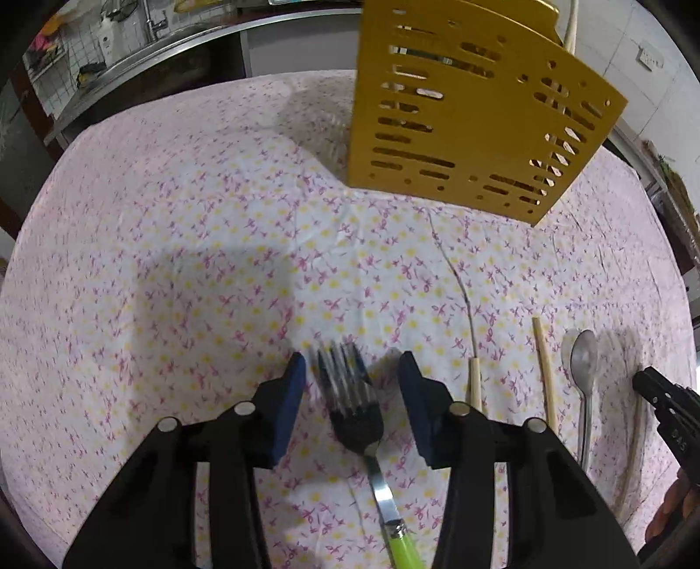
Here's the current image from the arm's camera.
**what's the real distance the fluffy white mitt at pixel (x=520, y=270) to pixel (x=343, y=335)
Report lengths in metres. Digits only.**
No fluffy white mitt visible

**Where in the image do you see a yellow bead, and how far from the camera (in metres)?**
No yellow bead in this image

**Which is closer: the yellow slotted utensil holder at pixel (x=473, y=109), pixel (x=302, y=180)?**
yellow slotted utensil holder at pixel (x=473, y=109)

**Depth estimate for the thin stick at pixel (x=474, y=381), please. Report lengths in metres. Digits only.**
0.121

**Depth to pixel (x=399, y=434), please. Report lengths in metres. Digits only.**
0.112

